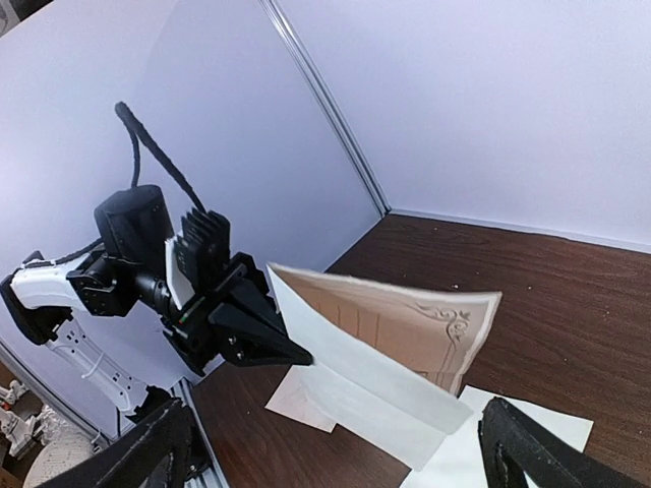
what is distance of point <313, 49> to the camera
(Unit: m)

Somewhere near 0.77m.

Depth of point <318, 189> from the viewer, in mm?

Approximately 898mm.

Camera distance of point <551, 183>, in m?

I'd estimate 0.53m.

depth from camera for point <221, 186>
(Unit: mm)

That's 756mm.

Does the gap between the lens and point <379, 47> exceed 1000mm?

no

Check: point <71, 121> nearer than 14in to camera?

no

